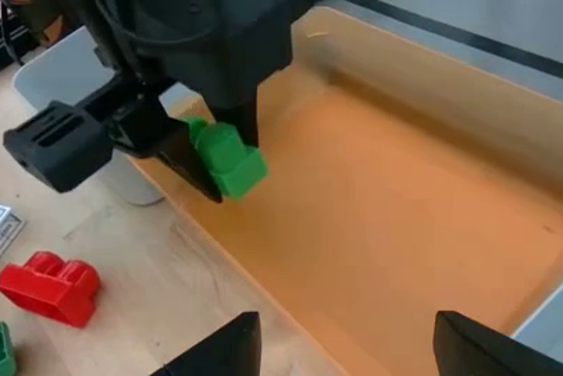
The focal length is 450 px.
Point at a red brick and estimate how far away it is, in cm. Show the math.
Position in the image: (49, 286)
Endpoints: (37, 313), (56, 255)
Size in pixels = sqrt((56 - 37)**2 + (313 - 255)**2) = 61 px
Real size ~ 4.3 cm
Depth = focal length * real size / size in pixels = 450 * 4.3 / 61 = 31.7 cm
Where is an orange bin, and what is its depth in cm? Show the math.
Position in the image: (441, 208)
Endpoints: (270, 297), (489, 75)
Size in pixels = sqrt((489 - 270)**2 + (297 - 75)**2) = 312 px
Real size ~ 18.7 cm
Depth = focal length * real size / size in pixels = 450 * 18.7 / 312 = 27.0 cm
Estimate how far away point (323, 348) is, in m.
0.258
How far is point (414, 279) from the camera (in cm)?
27.2
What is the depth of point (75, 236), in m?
0.356
